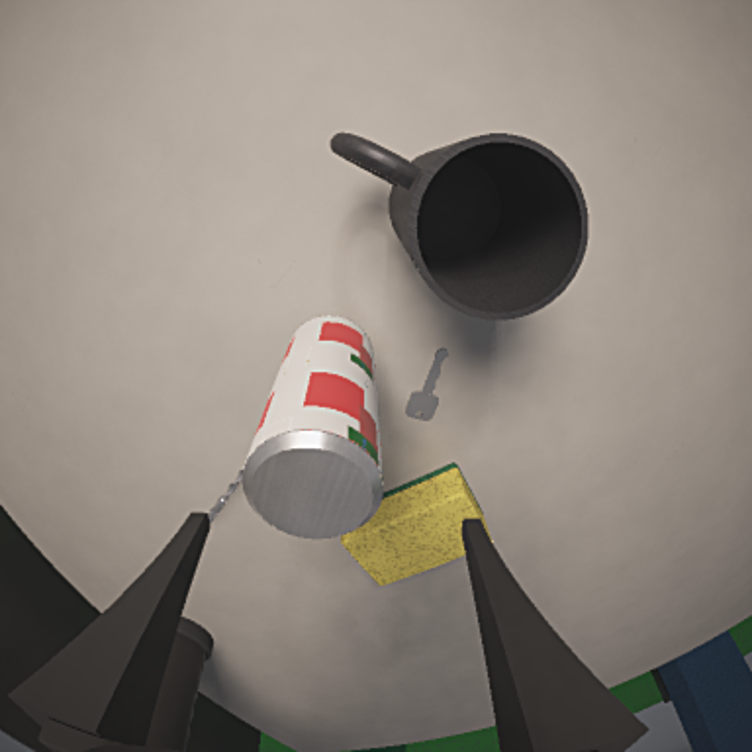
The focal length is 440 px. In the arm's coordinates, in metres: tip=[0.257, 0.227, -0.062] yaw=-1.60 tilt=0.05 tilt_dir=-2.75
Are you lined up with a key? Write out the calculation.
Key: pixel (425, 394)
Spot straight below the gripper: (336, 462)
Gap right in the picture ~ 0.051 m
Gap up in the picture ~ -0.044 m, ignoring height (the point only appears above the landing spot because of the viewpoint)
Picture right, in the arm's axes = (cos(yaw), sin(yaw)) = (cos(-1.60), sin(-1.60)) = (-0.029, -1.000)
Picture up, in the arm's axes = (-sin(yaw), cos(yaw)) = (1.000, -0.029)
Move = gap right * picture right + gap up * picture up = 0.051 * (-0.029, -1.000) + (-0.044) * (1.000, -0.029) = (-0.045, -0.050) m
New position = tip + move = (0.257, 0.227) + (-0.045, -0.050) = (0.212, 0.177) m
Distance to move = sqrt((-0.045)**2 + (-0.050)**2) = 0.067 m
Lined up (within 0.02 m)? 0.067 >= 0.02, so no
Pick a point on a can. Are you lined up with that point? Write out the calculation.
Can: pixel (320, 435)
Spot straight below the gripper: (336, 462)
Gap right in the picture ~ -0.005 m
Gap up in the picture ~ 0.009 m
Picture right, in the arm's axes = (cos(yaw), sin(yaw)) = (cos(-1.60), sin(-1.60)) = (-0.029, -1.000)
Picture up, in the arm's axes = (-sin(yaw), cos(yaw)) = (1.000, -0.029)
Move = gap right * picture right + gap up * picture up = -0.005 * (-0.029, -1.000) + 0.009 * (1.000, -0.029) = (0.009, 0.005) m
New position = tip + move = (0.257, 0.227) + (0.009, 0.005) = (0.266, 0.232) m
Distance to move = sqrt(0.009**2 + 0.005**2) = 0.010 m
Lined up (within 0.02 m)? 0.010 < 0.02, so yes
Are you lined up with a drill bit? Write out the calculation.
Drill bit: pixel (224, 498)
Spot straight below the gripper: (336, 462)
Gap right in the picture ~ -0.098 m
Gap up in the picture ~ -0.134 m
Picture right, in the arm's axes = (cos(yaw), sin(yaw)) = (cos(-1.60), sin(-1.60)) = (-0.029, -1.000)
Picture up, in the arm's axes = (-sin(yaw), cos(yaw)) = (1.000, -0.029)
Move = gap right * picture right + gap up * picture up = -0.098 * (-0.029, -1.000) + (-0.134) * (1.000, -0.029) = (-0.131, 0.102) m
New position = tip + move = (0.257, 0.227) + (-0.131, 0.102) = (0.126, 0.329) m
Distance to move = sqrt((-0.131)**2 + 0.102**2) = 0.166 m
Lined up (within 0.02 m)? 0.166 >= 0.02, so no
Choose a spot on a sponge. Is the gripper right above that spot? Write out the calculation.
Sponge: pixel (416, 527)
Spot straight below the gripper: (336, 462)
Gap right in the picture ~ 0.047 m
Gap up in the picture ~ -0.132 m
Picture right, in the arm's axes = (cos(yaw), sin(yaw)) = (cos(-1.60), sin(-1.60)) = (-0.029, -1.000)
Picture up, in the arm's axes = (-sin(yaw), cos(yaw)) = (1.000, -0.029)
Move = gap right * picture right + gap up * picture up = 0.047 * (-0.029, -1.000) + (-0.132) * (1.000, -0.029) = (-0.133, -0.043) m
New position = tip + move = (0.257, 0.227) + (-0.133, -0.043) = (0.124, 0.184) m
Distance to move = sqrt((-0.133)**2 + (-0.043)**2) = 0.140 m
Lined up (within 0.02 m)? 0.140 >= 0.02, so no
